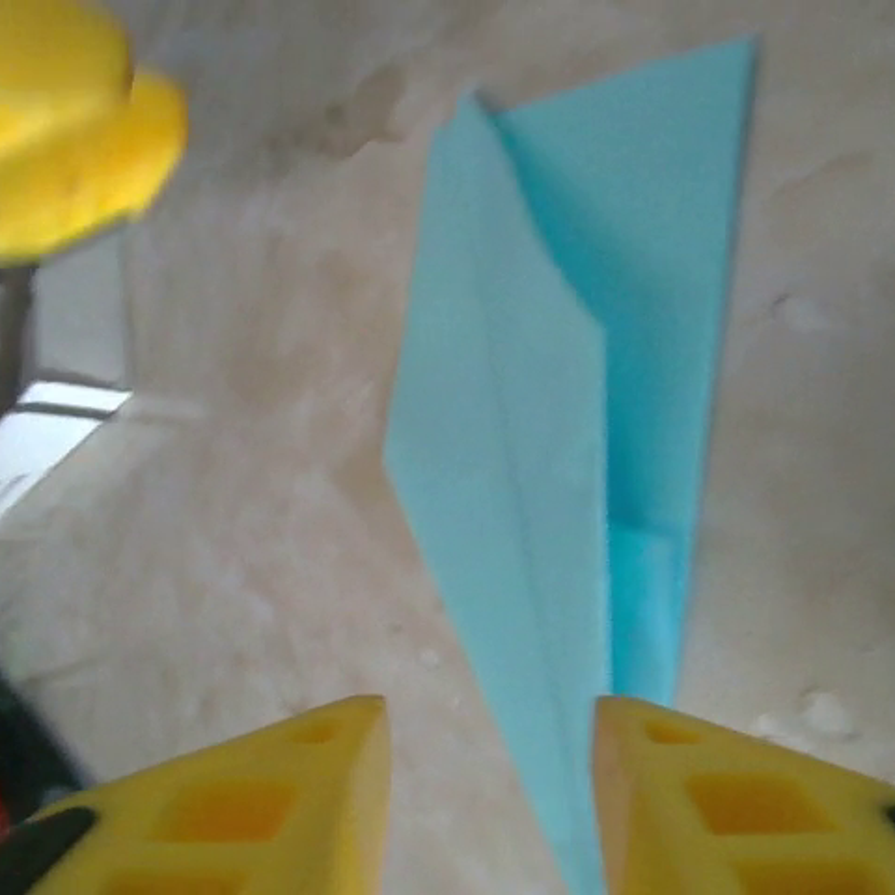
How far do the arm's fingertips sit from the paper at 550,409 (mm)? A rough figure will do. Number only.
95

